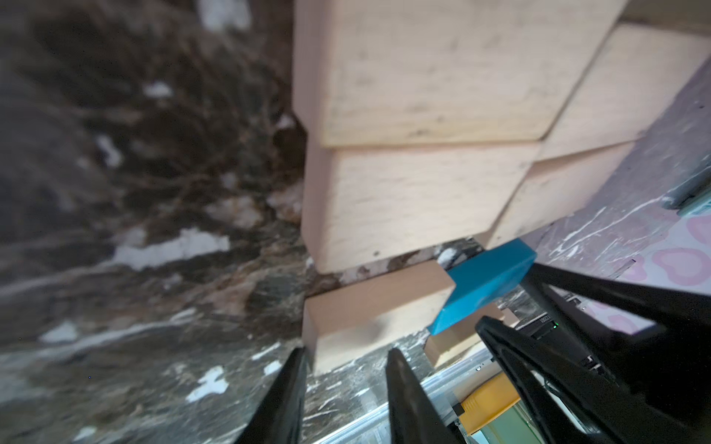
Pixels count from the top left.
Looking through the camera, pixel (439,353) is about 17.4 centimetres away.
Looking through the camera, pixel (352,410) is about 22.8 centimetres away.
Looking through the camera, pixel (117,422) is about 8.4 centimetres away.
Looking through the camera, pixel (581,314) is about 13.2 centimetres away.
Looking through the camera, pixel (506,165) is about 6.1 centimetres away.
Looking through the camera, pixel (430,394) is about 37.3 centimetres away.
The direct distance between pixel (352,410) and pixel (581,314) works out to 19.2 centimetres.
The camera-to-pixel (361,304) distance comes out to 8.8 centimetres.
